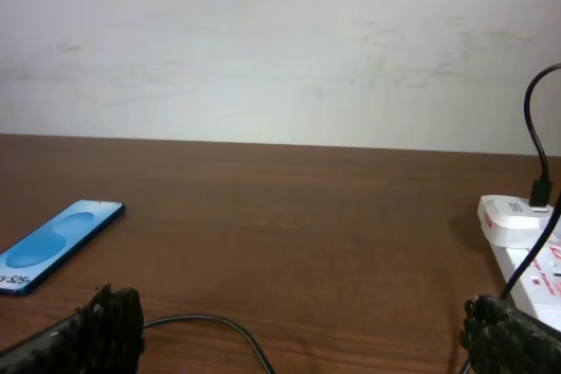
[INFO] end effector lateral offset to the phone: left: 0.297m
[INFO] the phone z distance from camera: 0.359m
